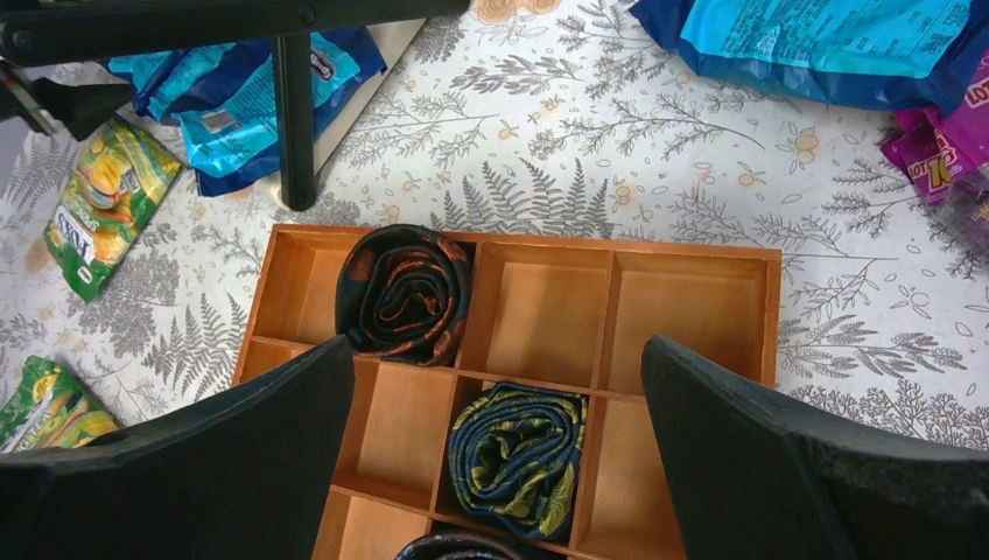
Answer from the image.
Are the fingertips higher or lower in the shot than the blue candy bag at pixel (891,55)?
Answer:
In the shot, the fingertips appear lower than the blue candy bag at pixel (891,55).
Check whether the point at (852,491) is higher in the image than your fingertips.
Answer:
No.
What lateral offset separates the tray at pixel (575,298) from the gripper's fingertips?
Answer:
Just about 5 cm to the right.
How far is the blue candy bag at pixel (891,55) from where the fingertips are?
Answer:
About 28 cm from the blue candy bag at pixel (891,55).
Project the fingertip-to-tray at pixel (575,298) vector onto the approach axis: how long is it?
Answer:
Approx. 13 cm.
